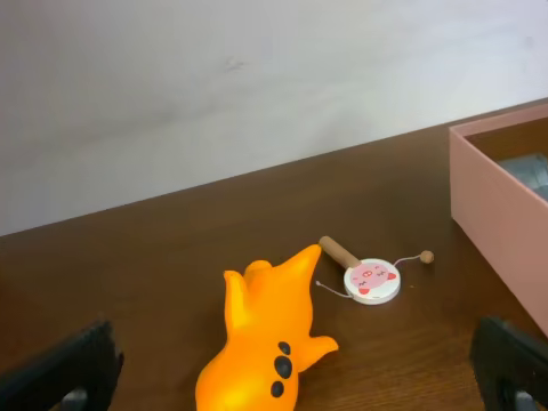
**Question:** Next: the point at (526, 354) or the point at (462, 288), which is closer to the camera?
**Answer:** the point at (526, 354)

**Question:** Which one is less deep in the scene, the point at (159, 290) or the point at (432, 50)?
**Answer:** the point at (159, 290)

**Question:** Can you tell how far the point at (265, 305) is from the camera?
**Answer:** 0.265 m

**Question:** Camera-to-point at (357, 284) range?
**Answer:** 0.322 m

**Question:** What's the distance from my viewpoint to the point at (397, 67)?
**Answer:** 0.562 m

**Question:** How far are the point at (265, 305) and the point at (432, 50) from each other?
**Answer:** 0.488 m

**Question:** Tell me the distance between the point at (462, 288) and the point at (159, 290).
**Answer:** 0.309 m

